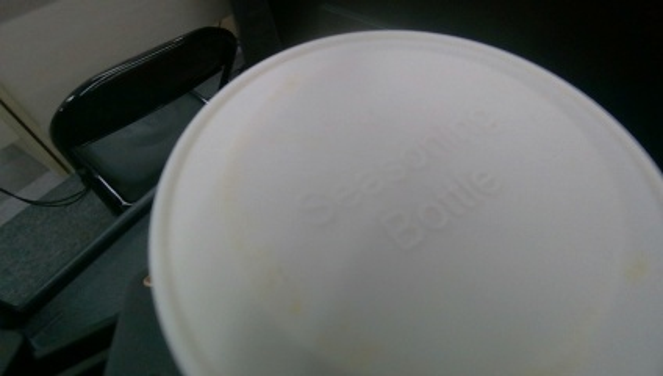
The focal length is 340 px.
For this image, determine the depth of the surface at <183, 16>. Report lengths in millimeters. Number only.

1730

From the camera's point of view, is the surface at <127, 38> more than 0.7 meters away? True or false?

true

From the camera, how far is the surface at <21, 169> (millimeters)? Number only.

1505

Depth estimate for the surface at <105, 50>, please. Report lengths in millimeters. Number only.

1551

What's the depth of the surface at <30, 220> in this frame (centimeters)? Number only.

145.0

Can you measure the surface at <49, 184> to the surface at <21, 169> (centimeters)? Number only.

12.2

